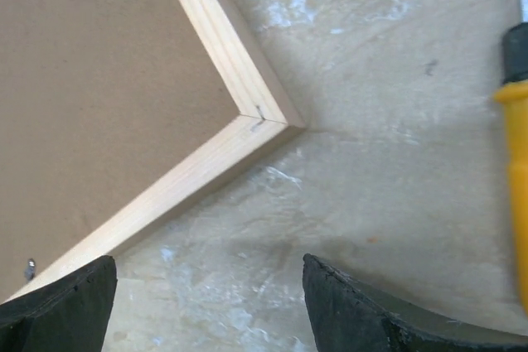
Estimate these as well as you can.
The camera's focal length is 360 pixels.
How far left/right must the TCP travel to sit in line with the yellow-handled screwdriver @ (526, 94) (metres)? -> 0.088 m to the right
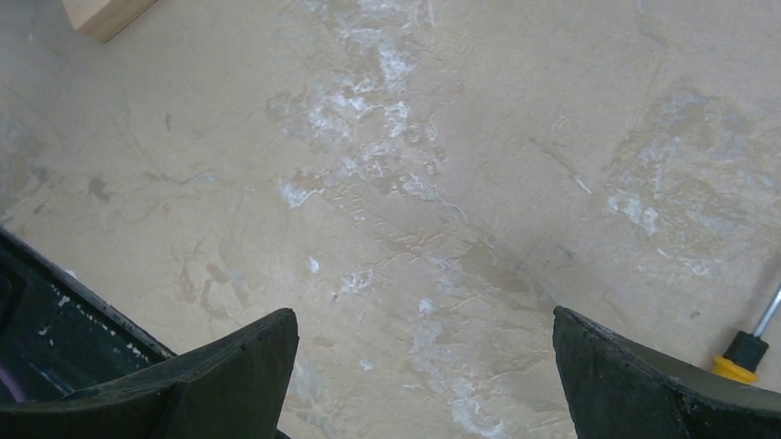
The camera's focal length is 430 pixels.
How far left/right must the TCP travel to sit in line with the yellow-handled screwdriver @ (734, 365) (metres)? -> 0.149 m to the right
